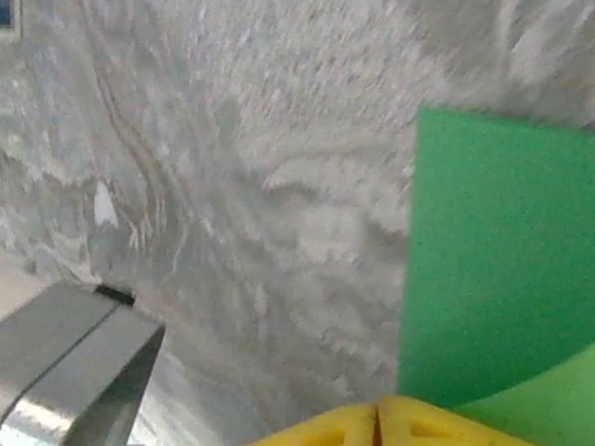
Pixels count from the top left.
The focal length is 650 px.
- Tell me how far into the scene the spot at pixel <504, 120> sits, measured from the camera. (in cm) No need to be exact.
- Roughly 11 centimetres.
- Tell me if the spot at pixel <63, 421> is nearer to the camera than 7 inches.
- Yes.
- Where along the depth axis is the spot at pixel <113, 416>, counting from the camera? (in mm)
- Roughly 132 millimetres.
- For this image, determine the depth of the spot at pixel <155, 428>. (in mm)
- Roughly 252 millimetres.
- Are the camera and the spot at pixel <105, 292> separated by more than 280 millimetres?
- No.
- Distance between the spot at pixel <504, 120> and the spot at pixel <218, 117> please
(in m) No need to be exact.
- Roughly 0.10 metres.
